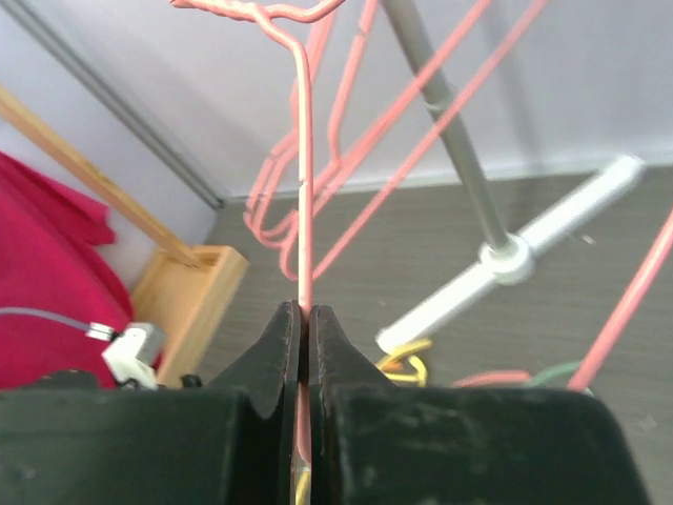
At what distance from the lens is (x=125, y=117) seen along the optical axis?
2.802 feet

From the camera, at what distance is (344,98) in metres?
0.665

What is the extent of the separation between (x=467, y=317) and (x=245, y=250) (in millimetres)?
454

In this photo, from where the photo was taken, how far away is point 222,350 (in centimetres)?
72.8

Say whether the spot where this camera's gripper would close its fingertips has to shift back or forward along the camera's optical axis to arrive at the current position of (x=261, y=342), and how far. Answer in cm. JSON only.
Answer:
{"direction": "back", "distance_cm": 4.3}

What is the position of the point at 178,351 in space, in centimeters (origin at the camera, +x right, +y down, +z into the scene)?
(-25.3, 15.9, 71.3)

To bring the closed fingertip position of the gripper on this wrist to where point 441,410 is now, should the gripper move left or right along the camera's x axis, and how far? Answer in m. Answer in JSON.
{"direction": "right", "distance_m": 0.018}

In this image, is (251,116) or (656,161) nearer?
(656,161)

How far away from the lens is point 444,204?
681mm

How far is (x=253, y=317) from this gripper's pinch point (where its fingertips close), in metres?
0.610

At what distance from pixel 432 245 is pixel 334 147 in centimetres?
23.5

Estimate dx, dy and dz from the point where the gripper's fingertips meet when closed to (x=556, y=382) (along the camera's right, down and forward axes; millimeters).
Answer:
(232, 111, 317)

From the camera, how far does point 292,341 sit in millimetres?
105

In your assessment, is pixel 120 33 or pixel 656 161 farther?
pixel 120 33

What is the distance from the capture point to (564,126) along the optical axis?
1.917ft

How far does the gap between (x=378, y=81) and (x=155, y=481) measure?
64.7 cm

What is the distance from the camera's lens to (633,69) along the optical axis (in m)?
0.500

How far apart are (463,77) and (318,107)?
0.223 meters

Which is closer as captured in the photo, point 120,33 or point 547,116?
point 547,116

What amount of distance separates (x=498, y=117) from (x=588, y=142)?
11.4cm

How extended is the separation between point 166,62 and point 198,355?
48.2 cm

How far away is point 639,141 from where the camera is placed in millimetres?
565

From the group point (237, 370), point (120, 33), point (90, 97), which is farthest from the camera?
point (90, 97)

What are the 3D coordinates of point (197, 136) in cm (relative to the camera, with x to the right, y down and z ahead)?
(-27.0, -22.5, 86.7)

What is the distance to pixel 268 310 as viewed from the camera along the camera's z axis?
0.732m

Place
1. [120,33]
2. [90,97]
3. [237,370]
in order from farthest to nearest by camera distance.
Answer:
[90,97] > [120,33] > [237,370]

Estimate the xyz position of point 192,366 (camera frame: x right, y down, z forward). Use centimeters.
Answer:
(-23.6, 18.8, 73.4)
